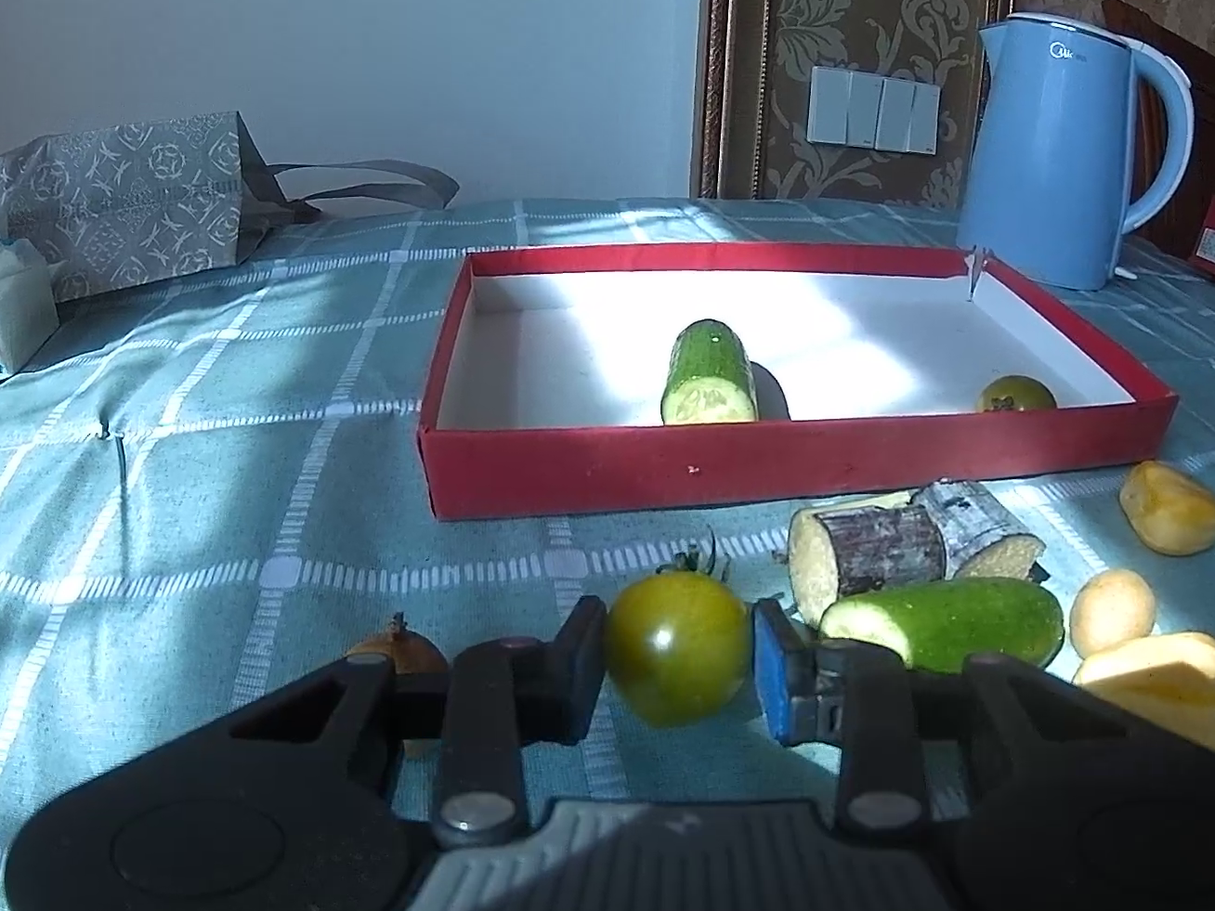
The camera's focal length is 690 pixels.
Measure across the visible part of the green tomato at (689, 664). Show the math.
Actual size: about 3.3 cm
Edges: (645, 578), (715, 715)
Size in pixels = sqrt((715 - 645)^2 + (715 - 578)^2) = 154 px
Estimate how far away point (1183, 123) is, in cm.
43.1
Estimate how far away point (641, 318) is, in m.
0.354
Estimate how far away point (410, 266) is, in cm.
43.0
